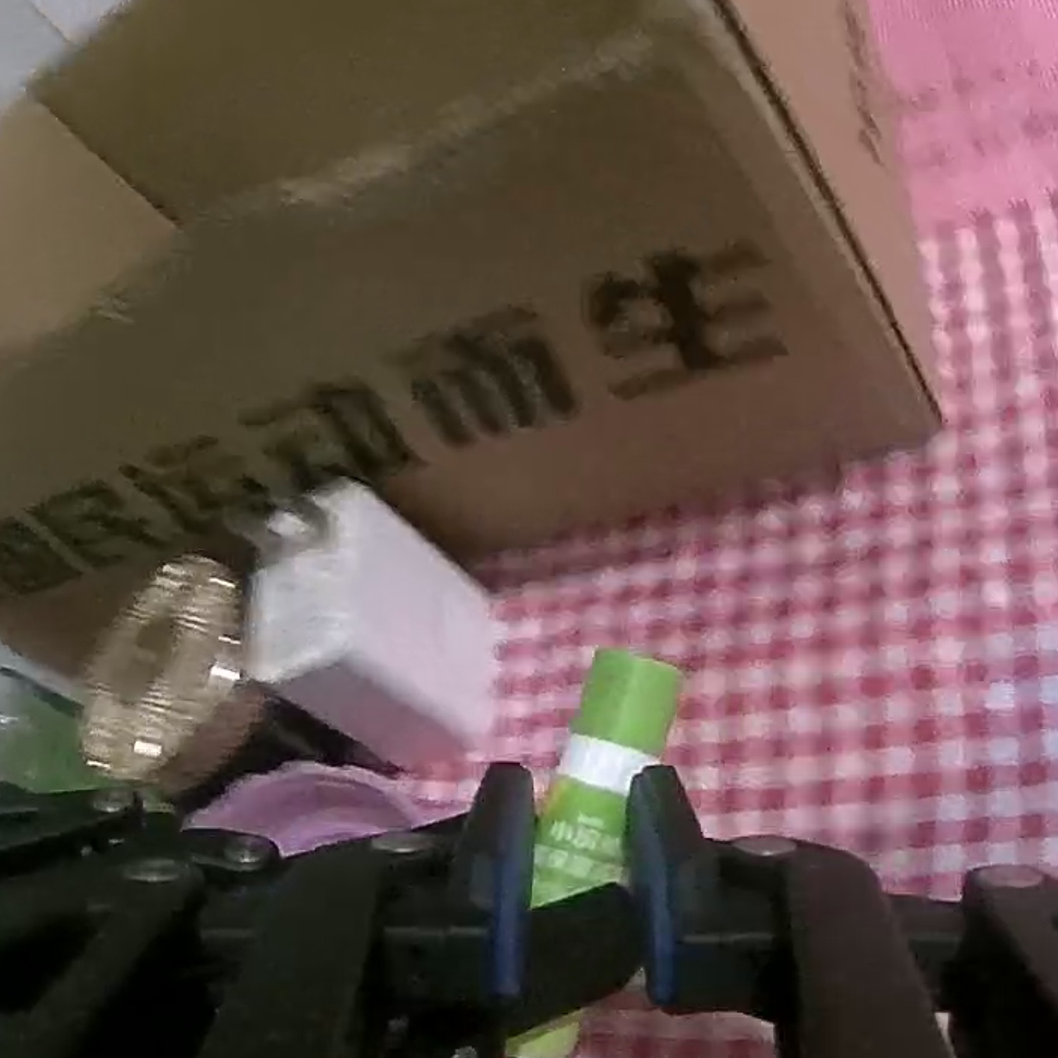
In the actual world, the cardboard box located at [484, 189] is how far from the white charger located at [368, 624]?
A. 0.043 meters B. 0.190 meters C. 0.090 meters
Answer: C. 0.090 meters
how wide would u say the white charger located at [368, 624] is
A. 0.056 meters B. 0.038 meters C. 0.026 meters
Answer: A. 0.056 meters
